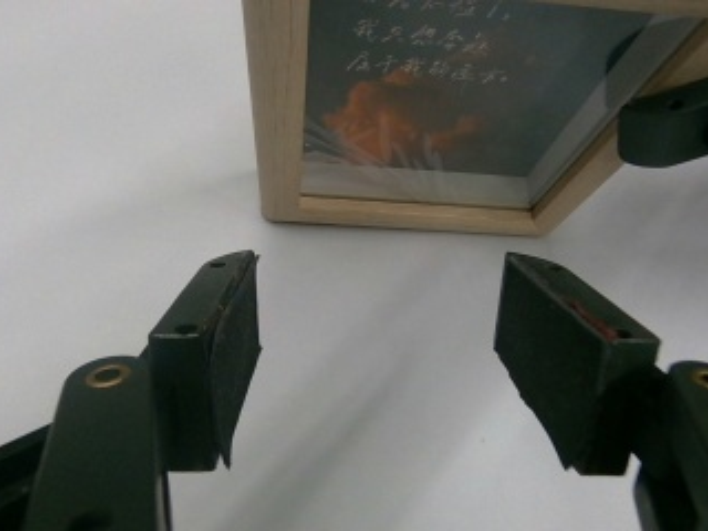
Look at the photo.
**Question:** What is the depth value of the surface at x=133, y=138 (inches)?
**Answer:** 8.0 in

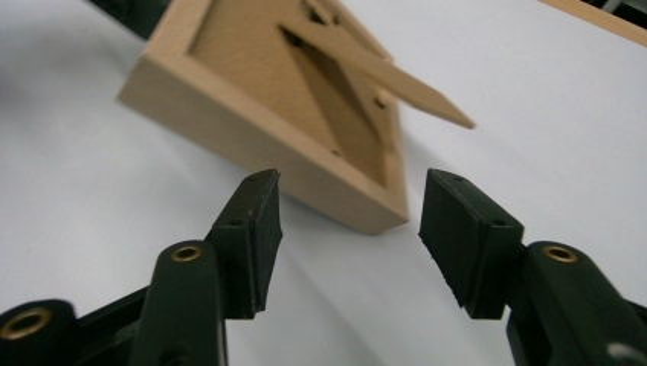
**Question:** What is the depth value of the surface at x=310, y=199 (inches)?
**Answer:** 5.7 in

